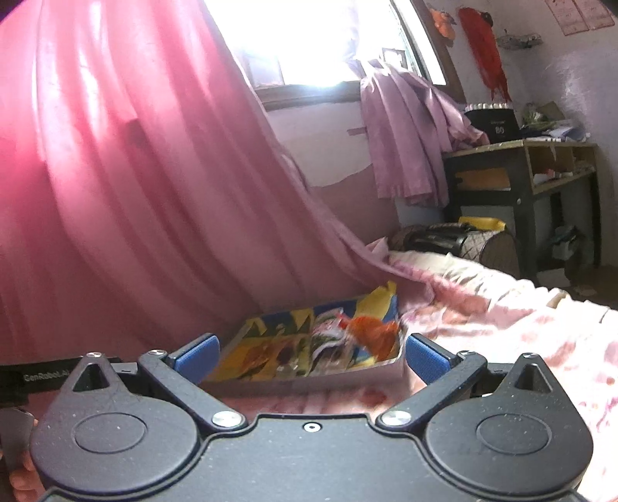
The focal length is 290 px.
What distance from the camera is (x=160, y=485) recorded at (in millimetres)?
34

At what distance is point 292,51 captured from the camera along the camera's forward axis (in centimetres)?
74.5

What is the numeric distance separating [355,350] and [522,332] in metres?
0.265

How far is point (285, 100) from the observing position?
2.378ft

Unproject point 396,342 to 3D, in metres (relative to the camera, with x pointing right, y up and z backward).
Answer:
(0.126, -0.113, -0.414)

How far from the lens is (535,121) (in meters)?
1.052

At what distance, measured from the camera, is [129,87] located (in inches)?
18.98

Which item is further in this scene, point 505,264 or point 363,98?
point 363,98

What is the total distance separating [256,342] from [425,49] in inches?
51.52

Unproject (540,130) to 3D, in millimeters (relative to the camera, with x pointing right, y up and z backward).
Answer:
(1099, 659, -946)

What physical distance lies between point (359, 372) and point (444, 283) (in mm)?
241

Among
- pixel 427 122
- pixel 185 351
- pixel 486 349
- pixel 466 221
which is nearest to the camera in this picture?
pixel 185 351

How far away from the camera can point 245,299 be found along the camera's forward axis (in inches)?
26.51

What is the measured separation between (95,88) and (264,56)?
508 mm

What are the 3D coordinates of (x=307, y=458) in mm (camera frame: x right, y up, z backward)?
(-1, -36, -46)

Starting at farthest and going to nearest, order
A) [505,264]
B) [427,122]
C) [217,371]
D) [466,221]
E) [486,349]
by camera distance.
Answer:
1. [427,122]
2. [466,221]
3. [505,264]
4. [217,371]
5. [486,349]

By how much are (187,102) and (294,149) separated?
0.331m

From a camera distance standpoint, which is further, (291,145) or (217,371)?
(291,145)

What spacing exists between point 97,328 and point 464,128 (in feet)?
3.724

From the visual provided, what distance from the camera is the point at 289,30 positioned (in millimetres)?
723

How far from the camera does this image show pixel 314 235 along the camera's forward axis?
625mm

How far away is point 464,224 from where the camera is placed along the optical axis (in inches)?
25.66

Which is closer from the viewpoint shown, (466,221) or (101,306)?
(101,306)
